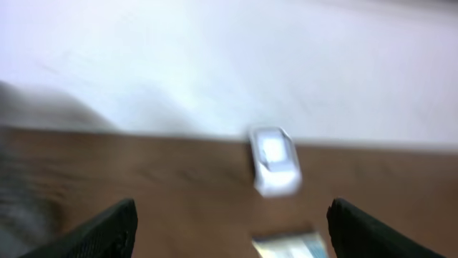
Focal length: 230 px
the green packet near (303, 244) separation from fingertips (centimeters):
42.9
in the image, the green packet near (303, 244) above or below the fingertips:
below
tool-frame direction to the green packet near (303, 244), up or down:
down
